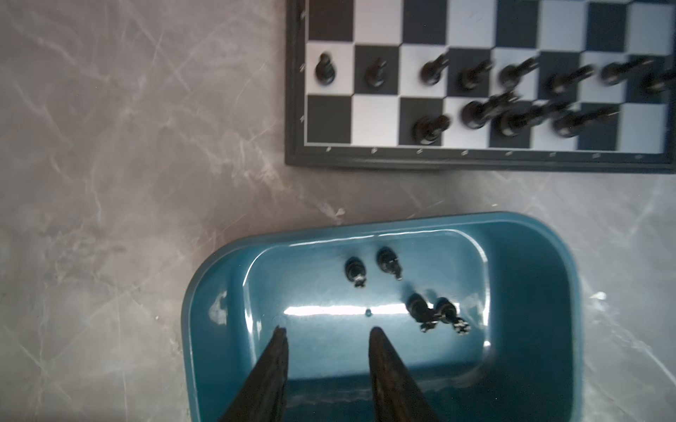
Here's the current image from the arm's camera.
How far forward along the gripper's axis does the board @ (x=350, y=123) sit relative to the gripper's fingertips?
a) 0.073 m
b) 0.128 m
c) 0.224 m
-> b
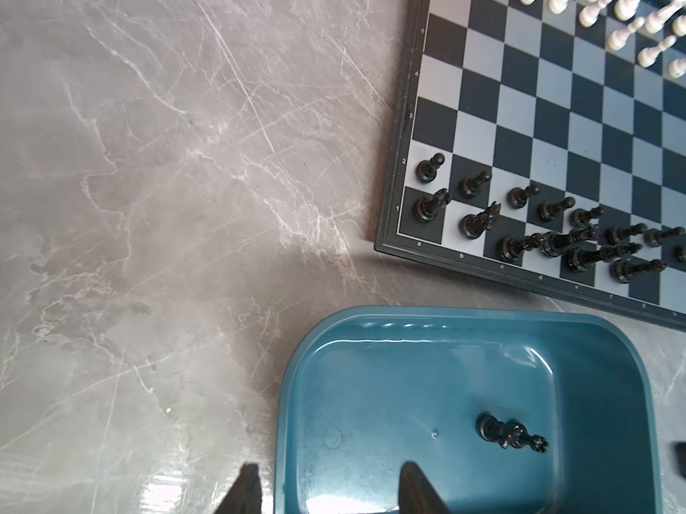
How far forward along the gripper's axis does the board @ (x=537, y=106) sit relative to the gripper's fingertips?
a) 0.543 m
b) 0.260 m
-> b
